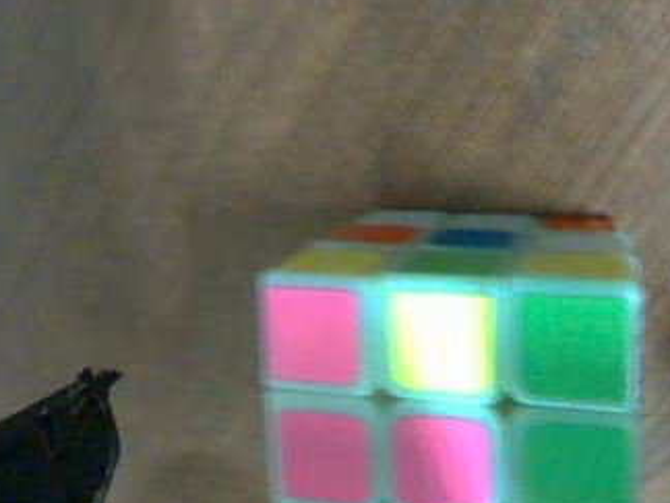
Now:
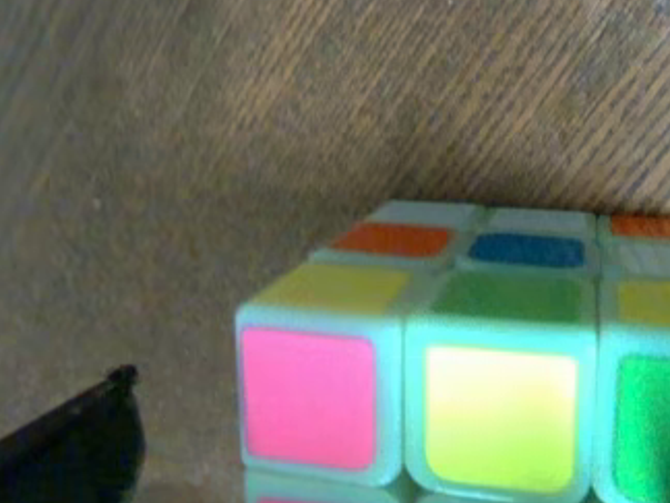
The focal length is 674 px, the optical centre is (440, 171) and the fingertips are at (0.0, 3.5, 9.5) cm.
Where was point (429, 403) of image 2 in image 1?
[397, 334]
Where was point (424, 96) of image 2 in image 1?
[403, 128]
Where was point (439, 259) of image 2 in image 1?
[407, 244]
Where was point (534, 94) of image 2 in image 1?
[486, 124]
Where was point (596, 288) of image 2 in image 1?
[514, 257]
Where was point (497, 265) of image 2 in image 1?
[448, 247]
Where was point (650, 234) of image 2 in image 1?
[574, 228]
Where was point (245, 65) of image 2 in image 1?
[262, 107]
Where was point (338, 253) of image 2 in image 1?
[333, 242]
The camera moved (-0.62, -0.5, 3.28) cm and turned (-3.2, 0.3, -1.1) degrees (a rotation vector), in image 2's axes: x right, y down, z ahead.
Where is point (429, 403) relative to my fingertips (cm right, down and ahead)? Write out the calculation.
In image 1: (397, 334)
Lens distortion: small
Without the rotation = (397, 334) rotated by (3.2, -0.3, 1.1) degrees = (391, 294)
Shift in y = 294 − 403 = -109 px
Pixels from centre = 294 − 171 = 123 px
Depth = (focal length × move down − pixels from centre × move ahead) ÷ shift = (674 × (-0.5) − 123 × 3.28) ÷ (-109) = (-337 − 403.44) ÷ (-109) = -740.44 ÷ (-109) = 6.8 cm
Right of the camera = (x − centre x) × depth ÷ focal length = (429 − 440) × 6.8 ÷ 674 = -0.1 cm
Down from the camera = (y − centre y) × depth ÷ focal length = (403 − 171) × 6.8 ÷ 674 = 2.3 cm
Offset = (right, down, depth) − fingertips = (-0.1, 2.3, 6.8) − (0.0, 3.5, 9.5) = (-0.1, -1.2, -2.7) cm
Would the fingertips close on that exact spot? no
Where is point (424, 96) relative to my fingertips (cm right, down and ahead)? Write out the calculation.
In image 1: (403, 128)
Lens distortion: small
Without the rotation = (403, 128) rotated by (3.2, -0.3, 1.1) degrees = (400, 89)
Shift in x = 400 − 424 = -24 px
Pixels from centre = 400 − 440 = -40 px
Depth = (focal length × move right − pixels from centre × move ahead) ÷ shift = (674 × (-0.62) − (-40) × 3.28) ÷ (-24) = (-417.88 − (-131.2)) ÷ (-24) = -286.68 ÷ (-24) = 11.9 cm
Right of the camera = (x − centre x) × depth ÷ focal length = (424 − 440) × 11.9 ÷ 674 = -0.3 cm
Down from the camera = (y − centre y) × depth ÷ focal length = (96 − 171) × 11.9 ÷ 674 = -1.3 cm
Offset = (right, down, depth) − fingertips = (-0.3, -1.3, 11.9) − (0.0, 3.5, 9.5) = (-0.3, -4.8, 2.4) cm
Would the fingertips close on that exact spot? no
